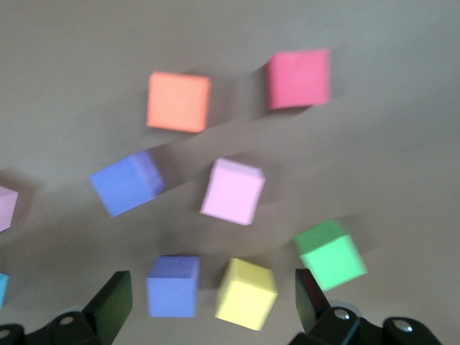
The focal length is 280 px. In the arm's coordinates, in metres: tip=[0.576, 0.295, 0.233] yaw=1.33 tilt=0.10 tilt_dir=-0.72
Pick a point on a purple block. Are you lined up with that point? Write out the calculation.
Purple block: pixel (235, 186)
Spot straight below the gripper: (227, 194)
Offset right in the image ≈ 0.009 m
Offset up in the image ≈ 0.009 m
Image right, in the arm's axes = (cos(yaw), sin(yaw)) = (cos(1.33), sin(1.33)) = (0.238, 0.971)
Image up, in the arm's axes = (-sin(yaw), cos(yaw)) = (-0.971, 0.238)
Move = offset right × image right + offset up × image up = 0.009 × (0.238, 0.971) + 0.009 × (-0.971, 0.238) = (-0.007, 0.011) m
Goal = tip + move = (0.576, 0.295) + (-0.007, 0.011) = (0.569, 0.306) m
Length of the move = √((-0.007)² + 0.011²) = 0.013 m
Lined up (within 0.02 m)? 0.013 < 0.02, so yes
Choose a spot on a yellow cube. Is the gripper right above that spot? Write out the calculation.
Yellow cube: pixel (246, 294)
Spot straight below the gripper: (227, 194)
Offset right in the image ≈ 0.023 m
Offset up in the image ≈ -0.141 m
Image right, in the arm's axes = (cos(yaw), sin(yaw)) = (cos(1.33), sin(1.33)) = (0.238, 0.971)
Image up, in the arm's axes = (-sin(yaw), cos(yaw)) = (-0.971, 0.238)
Move = offset right × image right + offset up × image up = 0.023 × (0.238, 0.971) + (-0.141) × (-0.971, 0.238) = (0.142, -0.011) m
Goal = tip + move = (0.576, 0.295) + (0.142, -0.011) = (0.718, 0.284) m
Length of the move = √(0.142² + (-0.011)²) = 0.142 m
Lined up (within 0.02 m)? 0.142 ≥ 0.02, so no
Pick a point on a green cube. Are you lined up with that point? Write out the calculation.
Green cube: pixel (328, 251)
Spot straight below the gripper: (227, 194)
Offset right in the image ≈ 0.127 m
Offset up in the image ≈ -0.077 m
Image right, in the arm's axes = (cos(yaw), sin(yaw)) = (cos(1.33), sin(1.33)) = (0.238, 0.971)
Image up, in the arm's axes = (-sin(yaw), cos(yaw)) = (-0.971, 0.238)
Move = offset right × image right + offset up × image up = 0.127 × (0.238, 0.971) + (-0.077) × (-0.971, 0.238) = (0.105, 0.105) m
Goal = tip + move = (0.576, 0.295) + (0.105, 0.105) = (0.681, 0.400) m
Length of the move = √(0.105² + 0.105²) = 0.148 m
Lined up (within 0.02 m)? 0.148 ≥ 0.02, so no
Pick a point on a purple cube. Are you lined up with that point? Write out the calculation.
Purple cube: pixel (8, 197)
Spot straight below the gripper: (227, 194)
Offset right in the image ≈ -0.311 m
Offset up in the image ≈ -0.017 m
Image right, in the arm's axes = (cos(yaw), sin(yaw)) = (cos(1.33), sin(1.33)) = (0.238, 0.971)
Image up, in the arm's axes = (-sin(yaw), cos(yaw)) = (-0.971, 0.238)
Move = offset right × image right + offset up × image up = -0.311 × (0.238, 0.971) + (-0.017) × (-0.971, 0.238) = (-0.058, -0.306) m
Goal = tip + move = (0.576, 0.295) + (-0.058, -0.306) = (0.518, -0.011) m
Length of the move = √((-0.058)² + (-0.306)²) = 0.311 m
Lined up (within 0.02 m)? 0.311 ≥ 0.02, so no
